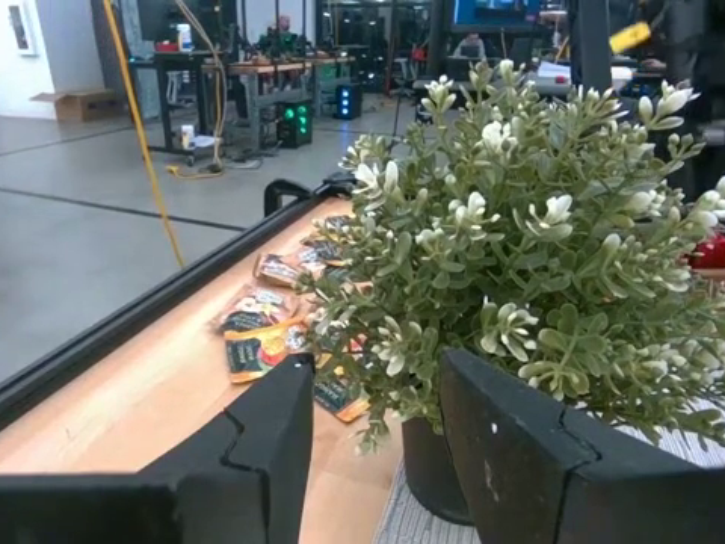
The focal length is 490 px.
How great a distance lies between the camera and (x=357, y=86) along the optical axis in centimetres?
514.4

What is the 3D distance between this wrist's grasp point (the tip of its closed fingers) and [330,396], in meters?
0.256

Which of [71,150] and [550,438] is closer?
[550,438]

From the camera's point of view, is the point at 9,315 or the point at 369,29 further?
the point at 369,29

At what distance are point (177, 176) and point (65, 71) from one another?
2.967 meters

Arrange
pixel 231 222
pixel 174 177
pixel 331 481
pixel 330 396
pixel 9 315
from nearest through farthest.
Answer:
pixel 331 481, pixel 330 396, pixel 9 315, pixel 231 222, pixel 174 177

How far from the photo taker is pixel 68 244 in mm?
2597

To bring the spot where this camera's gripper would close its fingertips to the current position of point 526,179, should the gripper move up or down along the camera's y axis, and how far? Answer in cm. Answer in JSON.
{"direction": "up", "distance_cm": 5.4}

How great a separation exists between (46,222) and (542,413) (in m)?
3.444

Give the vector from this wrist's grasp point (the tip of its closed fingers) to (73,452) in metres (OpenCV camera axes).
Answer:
(-0.186, 0.095, 0.184)

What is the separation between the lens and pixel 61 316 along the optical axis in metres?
1.923

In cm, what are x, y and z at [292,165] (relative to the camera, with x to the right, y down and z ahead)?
(-60.0, -89.6, 410.0)

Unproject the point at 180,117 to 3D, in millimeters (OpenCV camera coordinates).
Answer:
(-1647, -1397, 4300)

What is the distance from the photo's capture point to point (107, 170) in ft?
12.807

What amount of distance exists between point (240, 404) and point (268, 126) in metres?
4.745

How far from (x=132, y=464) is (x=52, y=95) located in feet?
20.700

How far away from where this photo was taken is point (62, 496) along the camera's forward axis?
0.107ft

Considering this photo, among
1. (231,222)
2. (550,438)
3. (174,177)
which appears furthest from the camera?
(174,177)

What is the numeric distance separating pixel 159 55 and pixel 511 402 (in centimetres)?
416.8

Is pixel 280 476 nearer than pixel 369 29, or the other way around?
pixel 280 476

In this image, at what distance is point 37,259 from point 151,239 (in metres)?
0.582

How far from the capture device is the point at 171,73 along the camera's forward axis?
3958 millimetres

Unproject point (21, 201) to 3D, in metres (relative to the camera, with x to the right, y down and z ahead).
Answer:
(-2.365, -0.488, 3.203)

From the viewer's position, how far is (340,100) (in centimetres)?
514.2

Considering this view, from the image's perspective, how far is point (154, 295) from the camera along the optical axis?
17.79 inches

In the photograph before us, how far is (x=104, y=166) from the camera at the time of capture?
399.9 cm

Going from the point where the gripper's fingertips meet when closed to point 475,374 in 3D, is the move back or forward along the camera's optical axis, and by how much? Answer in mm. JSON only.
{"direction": "back", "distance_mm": 21}
